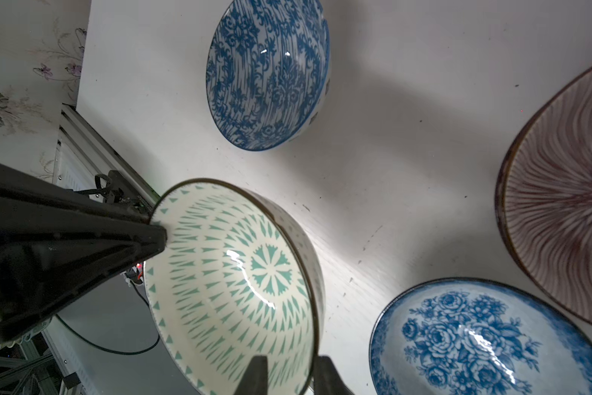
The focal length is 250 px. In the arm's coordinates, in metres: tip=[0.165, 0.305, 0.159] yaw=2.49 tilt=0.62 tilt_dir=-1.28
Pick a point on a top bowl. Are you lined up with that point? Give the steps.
Top bowl: pixel (266, 71)
Going straight down, the gripper lands at: (371, 269)
Offset right in the image ≈ -0.100 m
Offset up in the image ≈ 0.168 m
Image right, in the arm's axes = (cos(yaw), sin(yaw)) = (cos(2.49), sin(2.49)) = (-0.795, 0.606)
Image up, in the arm's axes = (-sin(yaw), cos(yaw)) = (-0.606, -0.795)
Move = offset right × image right + offset up × image up = -0.100 × (-0.795, 0.606) + 0.168 × (-0.606, -0.795) = (-0.022, -0.194) m
Goal = tip + move = (0.165, 0.305) + (-0.022, -0.194) = (0.143, 0.111) m
Distance to move = √((-0.022)² + (-0.194)²) = 0.195 m
Lined up (within 0.02 m)? 0.195 ≥ 0.02, so no
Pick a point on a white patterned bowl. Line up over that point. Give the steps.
White patterned bowl: pixel (234, 282)
Going straight down, the gripper lands at: (371, 269)
Offset right in the image ≈ -0.070 m
Offset up in the image ≈ 0.004 m
Image right, in the arm's axes = (cos(yaw), sin(yaw)) = (cos(2.49), sin(2.49)) = (-0.795, 0.606)
Image up, in the arm's axes = (-sin(yaw), cos(yaw)) = (-0.606, -0.795)
Move = offset right × image right + offset up × image up = -0.070 × (-0.795, 0.606) + 0.004 × (-0.606, -0.795) = (0.053, -0.046) m
Goal = tip + move = (0.165, 0.305) + (0.053, -0.046) = (0.218, 0.259) m
Distance to move = √(0.053² + (-0.046)²) = 0.070 m
Already lined up (within 0.02 m)? 0.070 ≥ 0.02, so no
